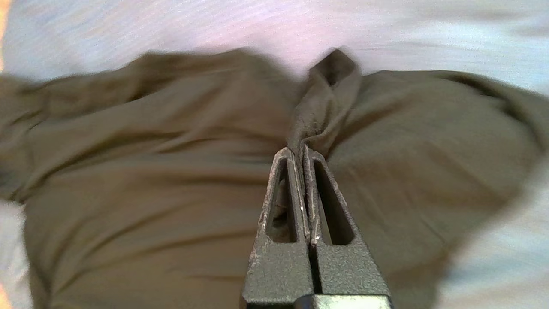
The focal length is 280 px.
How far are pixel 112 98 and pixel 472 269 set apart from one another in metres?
0.337

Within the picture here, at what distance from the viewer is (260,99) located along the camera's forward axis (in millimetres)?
213

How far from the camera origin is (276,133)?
0.215m

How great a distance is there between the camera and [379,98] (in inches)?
7.20

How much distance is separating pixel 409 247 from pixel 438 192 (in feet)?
0.138

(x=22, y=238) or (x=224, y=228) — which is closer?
(x=224, y=228)

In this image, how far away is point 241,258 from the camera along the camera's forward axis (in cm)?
22.8

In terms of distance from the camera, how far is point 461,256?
18.6 cm

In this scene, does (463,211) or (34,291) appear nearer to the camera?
(463,211)

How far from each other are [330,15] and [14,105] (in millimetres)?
390

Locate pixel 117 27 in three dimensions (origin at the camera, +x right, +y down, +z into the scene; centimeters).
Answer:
(-17.0, -13.8, 29.3)

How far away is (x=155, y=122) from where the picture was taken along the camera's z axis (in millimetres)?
243

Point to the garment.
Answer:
[325, 85]

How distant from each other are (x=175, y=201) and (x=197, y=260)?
0.184 ft

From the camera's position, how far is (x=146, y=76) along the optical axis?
250 mm

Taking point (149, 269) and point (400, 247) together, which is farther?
point (149, 269)

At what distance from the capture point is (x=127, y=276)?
269 millimetres

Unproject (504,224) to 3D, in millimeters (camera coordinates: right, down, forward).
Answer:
(150, 45, 179)
